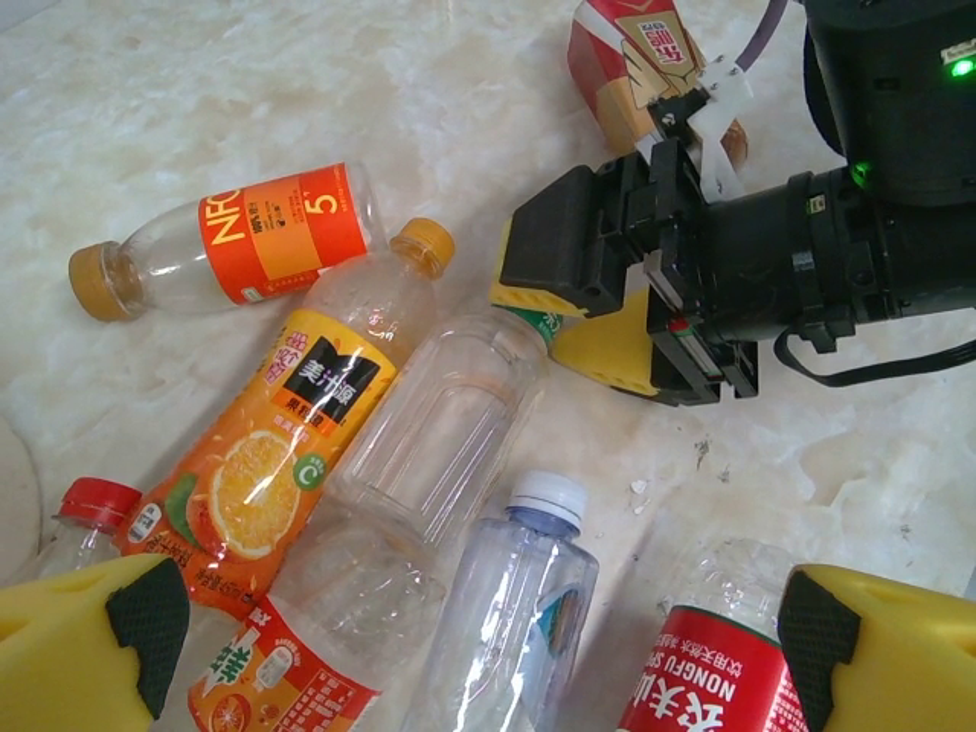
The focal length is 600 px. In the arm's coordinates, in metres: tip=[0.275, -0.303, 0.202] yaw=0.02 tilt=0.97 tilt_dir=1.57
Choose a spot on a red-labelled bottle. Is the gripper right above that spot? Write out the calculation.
Red-labelled bottle: at (719, 673)
Where the gripper would land: (468, 657)
Gap right in the picture ≈ 0.086 m
Gap up in the picture ≈ -0.006 m
Picture right, in the arm's axes = (cos(yaw), sin(yaw)) = (cos(0.02), sin(0.02)) = (1.000, 0.020)
Picture up, in the arm's axes = (-sin(yaw), cos(yaw)) = (-0.020, 1.000)
Move = gap right × picture right + gap up × picture up = 0.086 × (1.000, 0.020) + (-0.006) × (-0.020, 1.000) = (0.086, -0.004) m
Goal = tip + move = (0.275, -0.303) + (0.086, -0.004) = (0.361, -0.307) m
Distance to move = √(0.086² + (-0.004)²) = 0.086 m
Lined up (within 0.02 m)? 0.086 ≥ 0.02, so no
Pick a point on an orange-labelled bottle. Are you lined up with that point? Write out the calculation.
Orange-labelled bottle: at (260, 237)
Where the gripper would land: (468, 657)
Gap right in the picture ≈ -0.104 m
Gap up in the picture ≈ 0.182 m
Picture right, in the arm's axes = (cos(yaw), sin(yaw)) = (cos(0.02), sin(0.02)) = (1.000, 0.020)
Picture up, in the arm's axes = (-sin(yaw), cos(yaw)) = (-0.020, 1.000)
Move = gap right × picture right + gap up × picture up = -0.104 × (1.000, 0.020) + 0.182 × (-0.020, 1.000) = (-0.108, 0.180) m
Goal = tip + move = (0.275, -0.303) + (-0.108, 0.180) = (0.167, -0.123) m
Distance to move = √((-0.108)² + 0.180²) = 0.210 m
Lined up (within 0.02 m)? 0.210 ≥ 0.02, so no
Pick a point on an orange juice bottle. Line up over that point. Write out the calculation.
Orange juice bottle: at (290, 443)
Where the gripper would land: (468, 657)
Gap right in the picture ≈ -0.073 m
Gap up in the picture ≈ 0.077 m
Picture right, in the arm's axes = (cos(yaw), sin(yaw)) = (cos(0.02), sin(0.02)) = (1.000, 0.020)
Picture up, in the arm's axes = (-sin(yaw), cos(yaw)) = (-0.020, 1.000)
Move = gap right × picture right + gap up × picture up = -0.073 × (1.000, 0.020) + 0.077 × (-0.020, 1.000) = (-0.075, 0.076) m
Goal = tip + move = (0.275, -0.303) + (-0.075, 0.076) = (0.200, -0.227) m
Distance to move = √((-0.075)² + 0.076²) = 0.107 m
Lined up before moving (within 0.02 m)? 0.107 ≥ 0.02, so no
